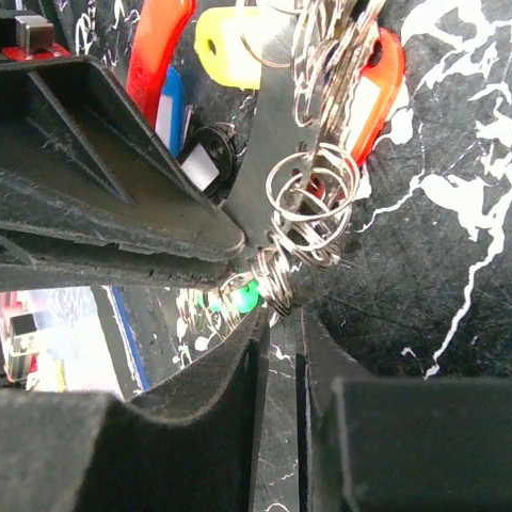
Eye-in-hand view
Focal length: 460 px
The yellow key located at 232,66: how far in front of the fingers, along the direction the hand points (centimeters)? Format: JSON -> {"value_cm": 4.9}
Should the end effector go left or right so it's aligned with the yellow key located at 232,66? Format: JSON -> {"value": "left"}
